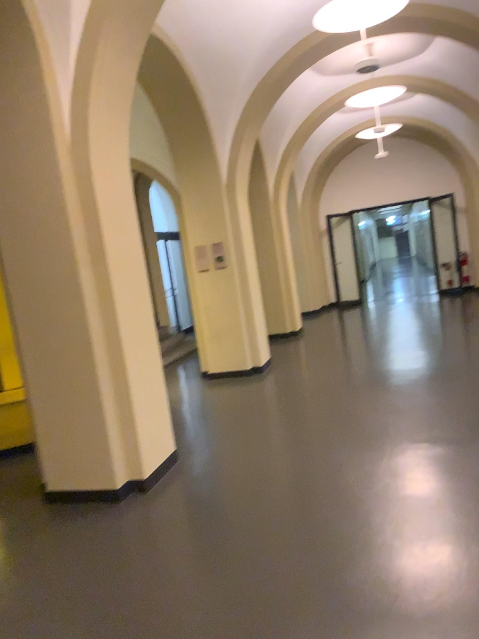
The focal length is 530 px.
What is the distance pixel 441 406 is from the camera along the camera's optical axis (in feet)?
14.3

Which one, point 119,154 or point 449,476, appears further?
point 119,154

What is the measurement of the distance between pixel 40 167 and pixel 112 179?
46cm

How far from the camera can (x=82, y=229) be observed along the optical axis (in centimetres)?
340

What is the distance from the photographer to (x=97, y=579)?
2.59 meters

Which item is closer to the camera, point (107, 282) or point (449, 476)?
point (449, 476)

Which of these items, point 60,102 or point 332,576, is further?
point 60,102

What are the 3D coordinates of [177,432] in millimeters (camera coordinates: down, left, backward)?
(1017, 522, -4539)

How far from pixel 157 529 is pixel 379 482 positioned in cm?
133

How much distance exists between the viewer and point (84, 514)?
3.33 m

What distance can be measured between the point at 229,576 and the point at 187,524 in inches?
23.7

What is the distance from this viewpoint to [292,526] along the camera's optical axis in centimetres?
281

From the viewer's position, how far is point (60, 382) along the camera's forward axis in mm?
3543

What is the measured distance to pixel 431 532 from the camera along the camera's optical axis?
2.59m

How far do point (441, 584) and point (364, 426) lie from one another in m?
1.97

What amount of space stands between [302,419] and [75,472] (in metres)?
1.91

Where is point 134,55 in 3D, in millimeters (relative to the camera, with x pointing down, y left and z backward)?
(-1671, 672, -3455)

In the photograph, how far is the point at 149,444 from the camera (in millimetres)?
3730

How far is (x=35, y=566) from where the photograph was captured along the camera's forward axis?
2.80m

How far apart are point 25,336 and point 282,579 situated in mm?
2277

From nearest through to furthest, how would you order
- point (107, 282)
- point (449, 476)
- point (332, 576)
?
point (332, 576) < point (449, 476) < point (107, 282)

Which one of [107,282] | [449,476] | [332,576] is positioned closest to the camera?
[332,576]

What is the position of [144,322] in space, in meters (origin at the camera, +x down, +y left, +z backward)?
(0.07, 0.65, -3.67)
